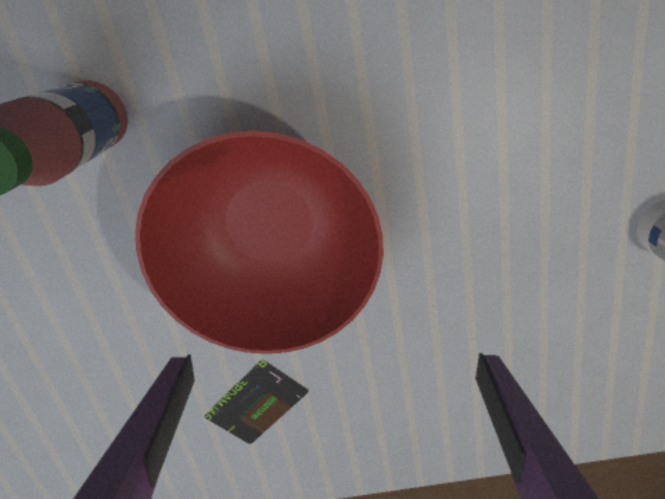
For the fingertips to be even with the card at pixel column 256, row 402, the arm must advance 20.4 centimetres.
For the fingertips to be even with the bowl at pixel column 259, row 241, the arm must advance 20.2 centimetres.
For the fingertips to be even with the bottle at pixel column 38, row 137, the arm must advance 10.6 centimetres.
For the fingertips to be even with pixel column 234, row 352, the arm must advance 20.5 centimetres.
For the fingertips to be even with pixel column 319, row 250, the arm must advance 20.0 centimetres.
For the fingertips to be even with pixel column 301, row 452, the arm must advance 20.6 centimetres.
